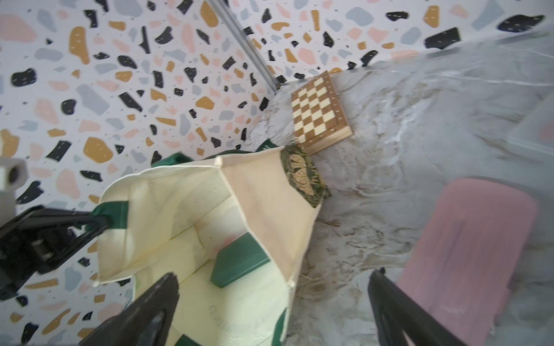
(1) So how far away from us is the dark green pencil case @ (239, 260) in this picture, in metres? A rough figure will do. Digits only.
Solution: 0.36
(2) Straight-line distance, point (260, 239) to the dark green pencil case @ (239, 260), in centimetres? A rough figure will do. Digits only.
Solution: 22
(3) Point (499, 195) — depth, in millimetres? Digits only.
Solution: 230
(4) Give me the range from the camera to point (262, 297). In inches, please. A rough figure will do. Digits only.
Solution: 12
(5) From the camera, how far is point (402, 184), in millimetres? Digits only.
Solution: 300
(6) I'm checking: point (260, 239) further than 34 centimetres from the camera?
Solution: no
